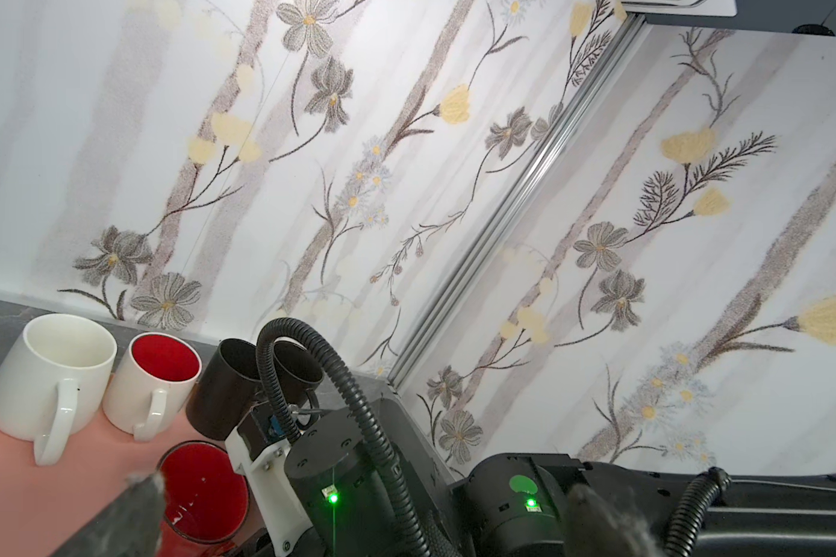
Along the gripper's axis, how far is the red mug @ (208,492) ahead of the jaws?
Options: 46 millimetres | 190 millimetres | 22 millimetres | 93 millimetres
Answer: 190 millimetres
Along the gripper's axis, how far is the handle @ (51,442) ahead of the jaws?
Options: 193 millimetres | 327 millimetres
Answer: 193 millimetres
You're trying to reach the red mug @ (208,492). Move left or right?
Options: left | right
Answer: left
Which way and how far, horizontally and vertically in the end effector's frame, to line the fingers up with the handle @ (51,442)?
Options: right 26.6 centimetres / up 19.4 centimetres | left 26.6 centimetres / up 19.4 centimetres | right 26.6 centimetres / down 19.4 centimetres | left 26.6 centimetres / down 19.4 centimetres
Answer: left 26.6 centimetres / down 19.4 centimetres
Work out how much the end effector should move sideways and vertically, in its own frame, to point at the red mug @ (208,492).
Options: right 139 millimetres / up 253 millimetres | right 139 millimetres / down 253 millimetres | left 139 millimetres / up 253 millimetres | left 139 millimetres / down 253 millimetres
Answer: left 139 millimetres / down 253 millimetres
